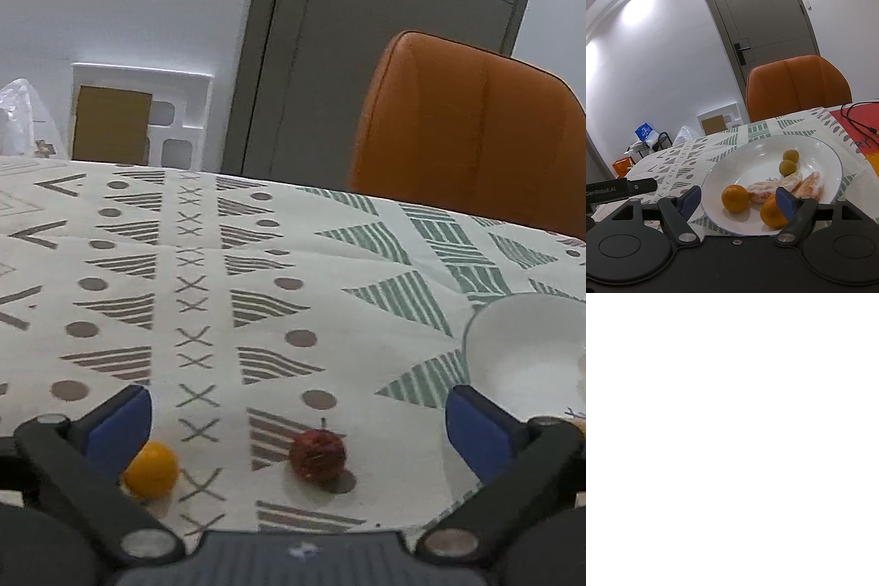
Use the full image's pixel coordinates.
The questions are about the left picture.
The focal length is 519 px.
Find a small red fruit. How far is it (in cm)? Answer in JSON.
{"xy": [318, 456], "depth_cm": 21.7}
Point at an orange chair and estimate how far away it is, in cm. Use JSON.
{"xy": [474, 133], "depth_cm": 75.0}
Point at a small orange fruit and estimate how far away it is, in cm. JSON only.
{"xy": [150, 470], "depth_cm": 19.1}
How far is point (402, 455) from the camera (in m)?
0.24
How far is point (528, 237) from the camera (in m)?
0.51
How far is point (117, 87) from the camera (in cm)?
149.4
